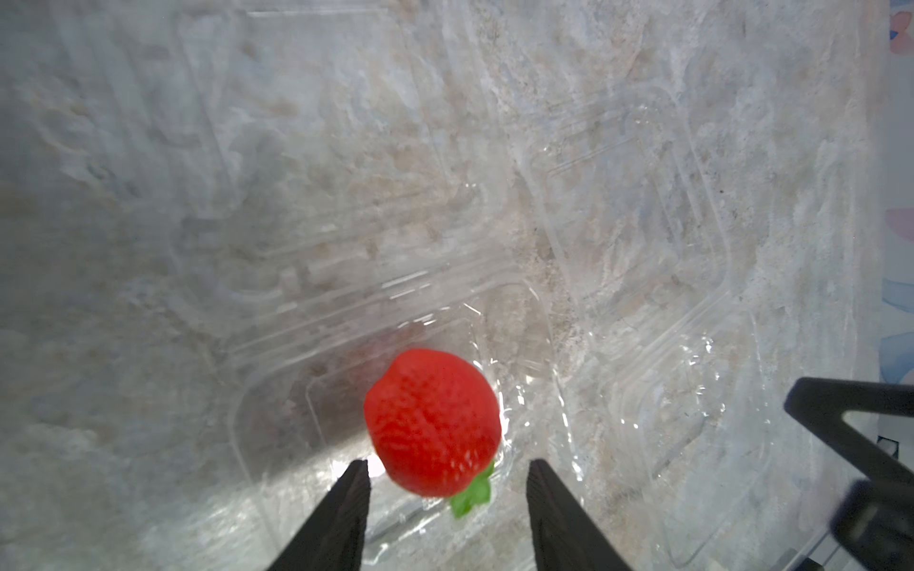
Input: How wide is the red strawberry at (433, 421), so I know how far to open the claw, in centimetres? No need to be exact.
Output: roughly 4 centimetres
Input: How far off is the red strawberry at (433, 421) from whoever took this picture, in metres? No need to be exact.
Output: I'd say 0.09 metres.
